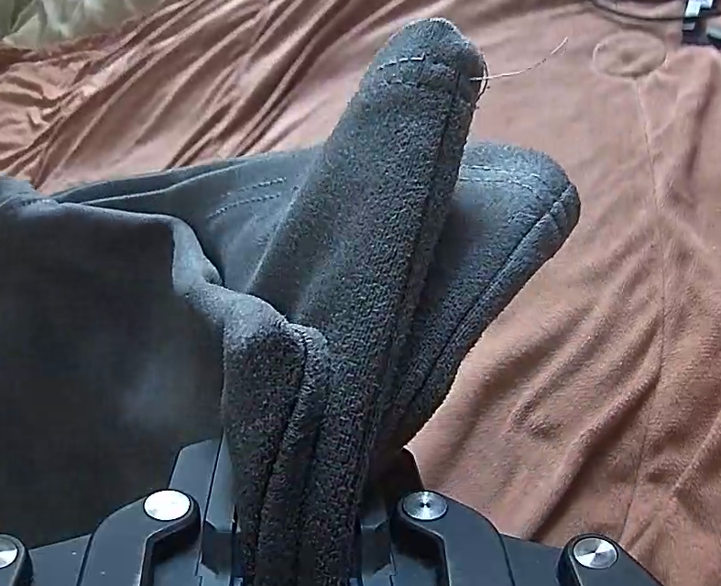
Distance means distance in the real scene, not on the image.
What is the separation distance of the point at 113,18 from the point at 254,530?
953 millimetres

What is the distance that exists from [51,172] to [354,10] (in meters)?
0.422

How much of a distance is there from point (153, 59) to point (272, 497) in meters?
0.638

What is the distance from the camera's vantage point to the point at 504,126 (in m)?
0.311

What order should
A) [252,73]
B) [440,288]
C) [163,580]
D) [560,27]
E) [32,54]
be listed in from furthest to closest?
[32,54], [252,73], [560,27], [440,288], [163,580]

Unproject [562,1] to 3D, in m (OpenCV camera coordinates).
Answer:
(0.145, -0.197, 0.351)

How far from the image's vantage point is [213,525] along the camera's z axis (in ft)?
0.260

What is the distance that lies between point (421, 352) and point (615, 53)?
29.1 centimetres

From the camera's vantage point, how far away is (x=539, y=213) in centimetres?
10.4

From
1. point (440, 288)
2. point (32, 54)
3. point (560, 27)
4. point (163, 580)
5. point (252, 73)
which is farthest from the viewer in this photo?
point (32, 54)

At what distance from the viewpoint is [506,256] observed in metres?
0.100

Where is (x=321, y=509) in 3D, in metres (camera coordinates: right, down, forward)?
(-0.005, 0.033, 0.084)

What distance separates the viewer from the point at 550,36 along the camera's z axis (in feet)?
1.105

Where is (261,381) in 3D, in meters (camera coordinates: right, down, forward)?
(-0.014, 0.013, 0.085)

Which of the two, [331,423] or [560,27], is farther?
[560,27]

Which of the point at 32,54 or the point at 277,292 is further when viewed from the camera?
the point at 32,54

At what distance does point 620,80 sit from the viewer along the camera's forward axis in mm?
288

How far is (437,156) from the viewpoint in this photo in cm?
9.4

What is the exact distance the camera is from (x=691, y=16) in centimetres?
28.8

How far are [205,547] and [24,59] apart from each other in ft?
3.609

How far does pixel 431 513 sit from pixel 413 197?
1.93 inches

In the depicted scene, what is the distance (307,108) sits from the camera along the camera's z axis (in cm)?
42.7

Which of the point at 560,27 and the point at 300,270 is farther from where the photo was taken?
the point at 560,27
